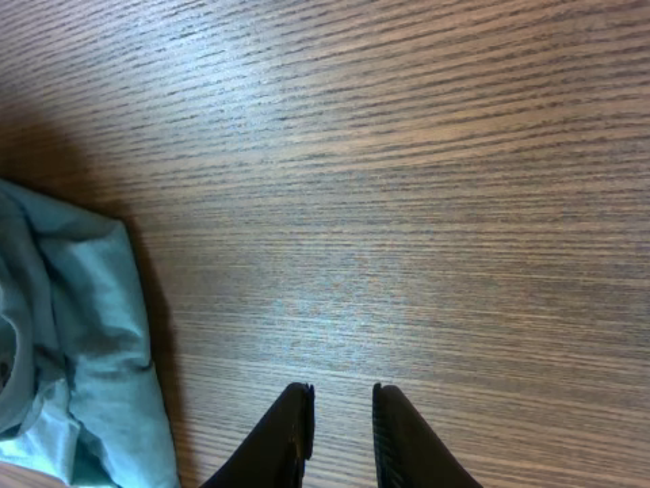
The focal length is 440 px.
How far left or right of the fingertips is the cloth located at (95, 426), in cm?

12.6 centimeters to the left

Distance from the jaw tips to the cloth along the approach axis, in cm?

9.0 centimeters

